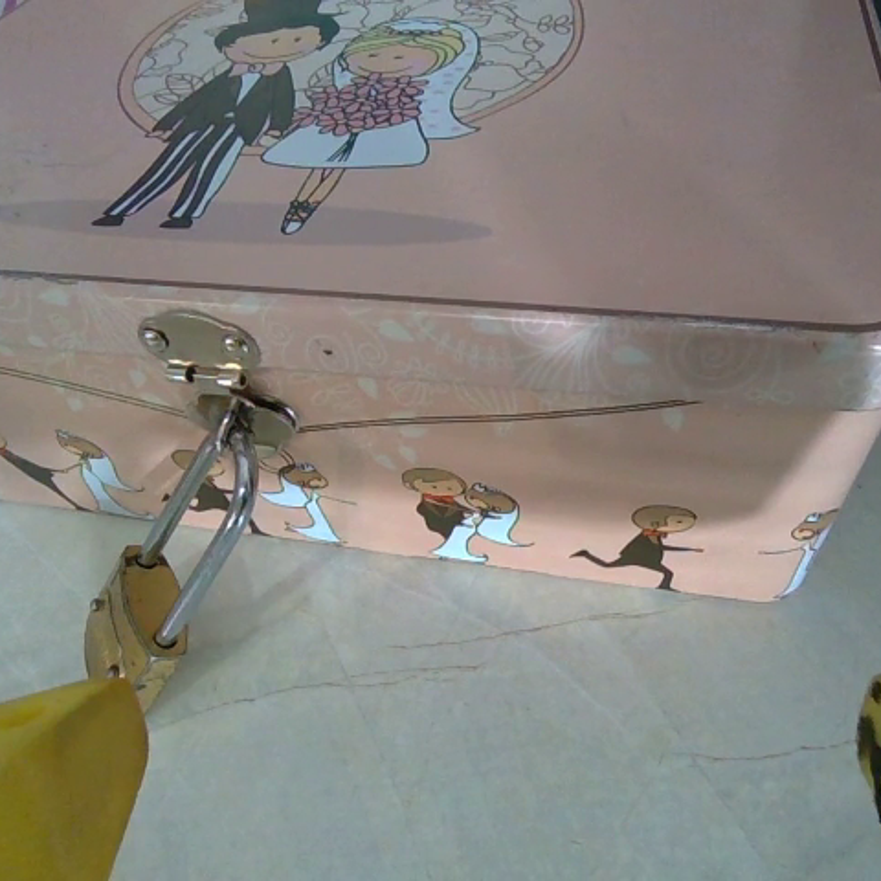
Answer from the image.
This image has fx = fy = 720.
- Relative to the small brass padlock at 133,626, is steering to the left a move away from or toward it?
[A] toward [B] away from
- A
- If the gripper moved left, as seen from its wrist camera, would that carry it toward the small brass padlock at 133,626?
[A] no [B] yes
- B
